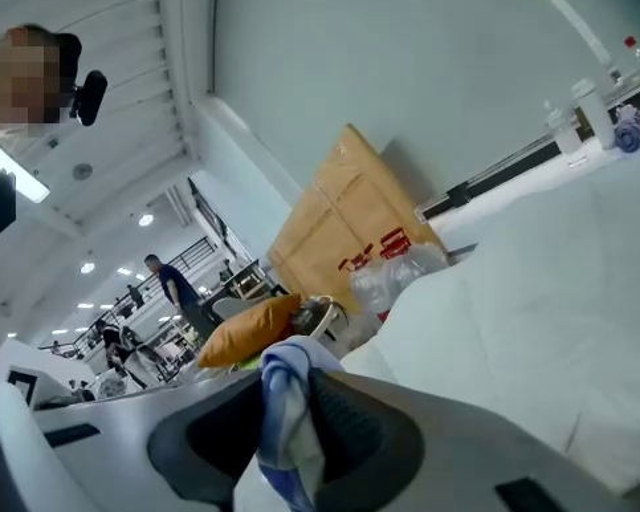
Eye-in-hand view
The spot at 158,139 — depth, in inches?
I'd estimate 72.9 in.

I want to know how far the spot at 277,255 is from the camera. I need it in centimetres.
Somewhere near 241.2 cm.

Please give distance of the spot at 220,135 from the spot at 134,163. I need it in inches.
Roughly 55.0 in.

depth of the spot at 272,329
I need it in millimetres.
About 638 mm from the camera.

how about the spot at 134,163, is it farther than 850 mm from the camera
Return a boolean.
true

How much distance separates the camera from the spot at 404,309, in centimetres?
The depth is 43.9 cm.

